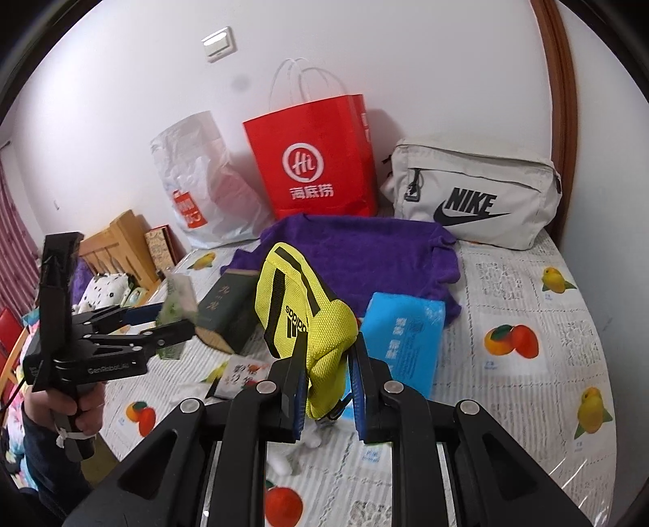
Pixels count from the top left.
Relative to the camera, pixel x=284, y=449 sits at a depth of 22 cm.
Comparing pixel x=446, y=190 and pixel x=126, y=337, the more distant object is pixel x=446, y=190.
distance from pixel x=424, y=106 to pixel x=409, y=290 is roughly 41 cm
Pixel x=424, y=106 lies at roughly 42 cm from the camera.
In this photo, of pixel x=403, y=373 and pixel x=243, y=441, the more distant one is pixel x=403, y=373.
Relative to the camera, pixel x=409, y=290 sits at a depth of 36 cm.
The segment joining pixel x=126, y=337 and pixel x=446, y=190 has a length of 48 cm.
